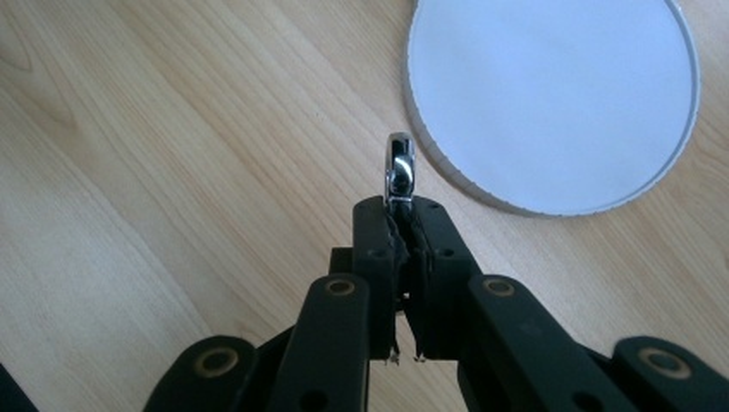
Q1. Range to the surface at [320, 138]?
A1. The surface at [320, 138] lies at roughly 20.9 cm from the camera.

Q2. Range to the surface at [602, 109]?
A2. The surface at [602, 109] lies at roughly 21.2 cm from the camera.

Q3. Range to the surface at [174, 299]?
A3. The surface at [174, 299] lies at roughly 19.5 cm from the camera.

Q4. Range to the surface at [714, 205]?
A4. The surface at [714, 205] lies at roughly 22.0 cm from the camera.

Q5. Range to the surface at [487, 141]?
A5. The surface at [487, 141] lies at roughly 20.2 cm from the camera.

